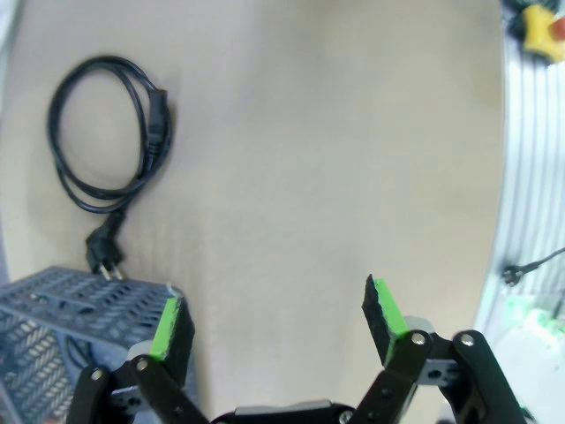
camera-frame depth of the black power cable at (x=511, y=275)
40.1 cm
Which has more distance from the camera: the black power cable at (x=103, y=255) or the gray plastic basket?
The black power cable
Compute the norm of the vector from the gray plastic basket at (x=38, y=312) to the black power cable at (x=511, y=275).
59.1 cm
